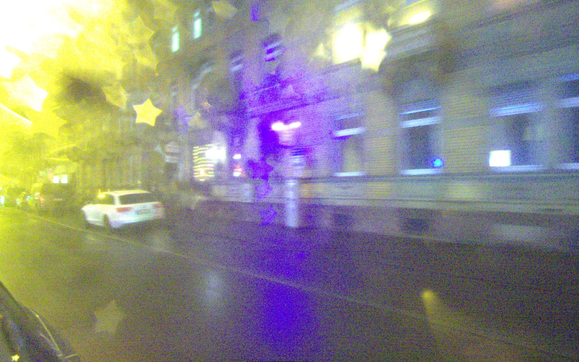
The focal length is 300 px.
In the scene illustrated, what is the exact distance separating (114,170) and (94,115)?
708 cm

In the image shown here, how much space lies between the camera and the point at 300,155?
33.7 feet

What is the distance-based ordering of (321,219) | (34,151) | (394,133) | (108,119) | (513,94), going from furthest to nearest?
(34,151), (108,119), (321,219), (394,133), (513,94)

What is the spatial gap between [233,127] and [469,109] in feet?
28.0

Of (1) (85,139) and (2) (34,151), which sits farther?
(2) (34,151)

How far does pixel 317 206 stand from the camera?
10.3 m

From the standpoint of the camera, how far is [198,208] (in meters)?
14.9

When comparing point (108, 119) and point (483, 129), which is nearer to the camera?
point (483, 129)

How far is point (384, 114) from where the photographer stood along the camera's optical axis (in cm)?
887

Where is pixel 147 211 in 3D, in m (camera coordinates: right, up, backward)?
(-4.89, -1.10, -10.72)

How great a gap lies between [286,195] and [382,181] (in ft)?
12.3

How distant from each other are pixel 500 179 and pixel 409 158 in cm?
240

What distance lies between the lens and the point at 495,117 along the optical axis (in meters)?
7.25

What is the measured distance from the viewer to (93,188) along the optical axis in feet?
86.8

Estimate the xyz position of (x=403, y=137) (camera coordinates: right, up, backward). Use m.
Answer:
(3.45, 1.19, -8.76)

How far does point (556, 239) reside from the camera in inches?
245

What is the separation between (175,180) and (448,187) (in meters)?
14.4

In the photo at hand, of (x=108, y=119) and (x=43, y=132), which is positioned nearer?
(x=108, y=119)

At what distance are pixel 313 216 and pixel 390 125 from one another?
3.80 meters

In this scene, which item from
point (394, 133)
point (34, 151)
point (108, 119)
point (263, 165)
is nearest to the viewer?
point (394, 133)

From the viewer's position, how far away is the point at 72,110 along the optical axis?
3072 centimetres

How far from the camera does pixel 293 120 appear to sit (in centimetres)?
1070

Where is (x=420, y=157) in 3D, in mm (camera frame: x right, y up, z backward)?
(3941, 647, -8778)
